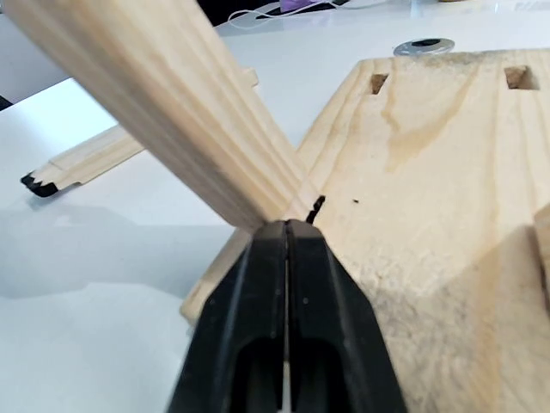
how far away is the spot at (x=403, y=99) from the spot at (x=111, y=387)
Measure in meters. 0.205 m
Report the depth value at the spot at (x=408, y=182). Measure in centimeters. 11.7 cm
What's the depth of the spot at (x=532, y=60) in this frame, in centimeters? 15.4 cm
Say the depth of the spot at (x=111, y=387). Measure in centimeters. 9.9 cm
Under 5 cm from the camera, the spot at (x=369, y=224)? no
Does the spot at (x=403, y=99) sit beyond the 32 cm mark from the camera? no
